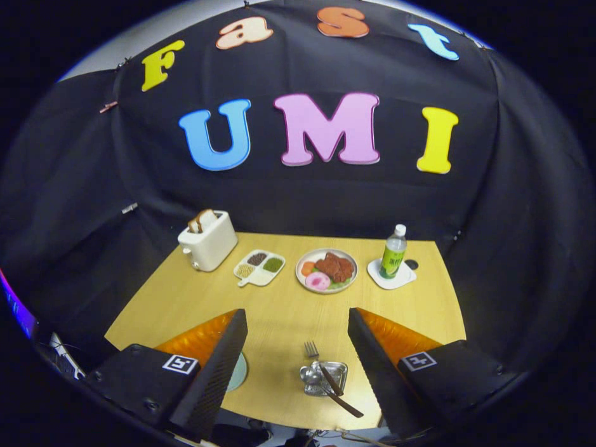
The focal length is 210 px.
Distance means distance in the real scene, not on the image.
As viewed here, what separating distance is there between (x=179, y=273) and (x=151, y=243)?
1.891 ft

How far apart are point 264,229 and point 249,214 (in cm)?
10.7

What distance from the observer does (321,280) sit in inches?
24.77

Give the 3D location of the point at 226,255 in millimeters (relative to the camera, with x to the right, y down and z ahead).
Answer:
(-290, 146, 798)

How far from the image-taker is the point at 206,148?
74.7 cm

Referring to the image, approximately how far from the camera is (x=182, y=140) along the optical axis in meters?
0.74

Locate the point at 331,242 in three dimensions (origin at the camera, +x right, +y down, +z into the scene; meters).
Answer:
(0.135, 0.087, 0.838)

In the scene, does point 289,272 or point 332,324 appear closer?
point 332,324

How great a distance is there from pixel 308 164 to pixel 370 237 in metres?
0.44

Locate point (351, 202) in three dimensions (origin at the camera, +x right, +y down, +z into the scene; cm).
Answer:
(20.9, -9.3, 78.7)

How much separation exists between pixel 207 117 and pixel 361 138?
1.928 feet

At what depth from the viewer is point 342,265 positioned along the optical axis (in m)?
0.67

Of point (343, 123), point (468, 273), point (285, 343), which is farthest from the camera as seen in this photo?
point (468, 273)

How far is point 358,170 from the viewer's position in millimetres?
706

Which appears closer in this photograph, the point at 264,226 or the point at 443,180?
the point at 443,180

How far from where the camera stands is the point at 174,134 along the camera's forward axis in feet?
2.37

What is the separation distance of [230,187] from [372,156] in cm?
58.6

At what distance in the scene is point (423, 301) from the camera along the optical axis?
0.50m

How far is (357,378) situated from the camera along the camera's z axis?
329 millimetres

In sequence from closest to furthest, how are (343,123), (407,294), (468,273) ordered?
(407,294)
(343,123)
(468,273)

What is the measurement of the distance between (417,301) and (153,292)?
0.93 metres

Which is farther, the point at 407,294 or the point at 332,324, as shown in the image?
the point at 407,294

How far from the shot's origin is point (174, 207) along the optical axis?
0.98 m
